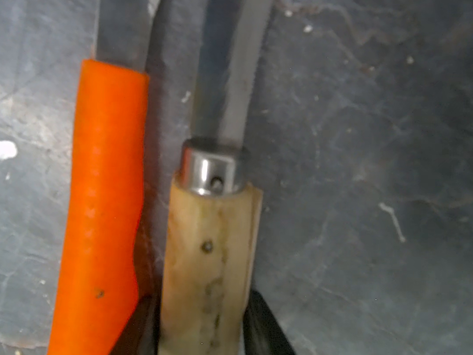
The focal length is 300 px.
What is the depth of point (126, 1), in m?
0.072
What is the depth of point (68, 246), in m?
0.075
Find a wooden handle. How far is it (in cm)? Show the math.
Position in the image: (190, 301)
Edge pixels: (162, 290), (247, 297)
Size in the image = √((247 - 162)² + (297 - 290)²) = 85 px
Real size ≈ 2.3 cm
Depth = focal length · real size / size in the image = 300 · 2.3 / 85 = 8.1 cm
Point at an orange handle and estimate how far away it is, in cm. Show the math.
Position in the image: (96, 301)
Edge pixels: (66, 232), (134, 240)
Size in the image = √((134 - 66)² + (240 - 232)²) = 68 px
Real size ≈ 1.7 cm
Depth = focal length · real size / size in the image = 300 · 1.7 / 68 = 7.5 cm
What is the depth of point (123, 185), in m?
0.073
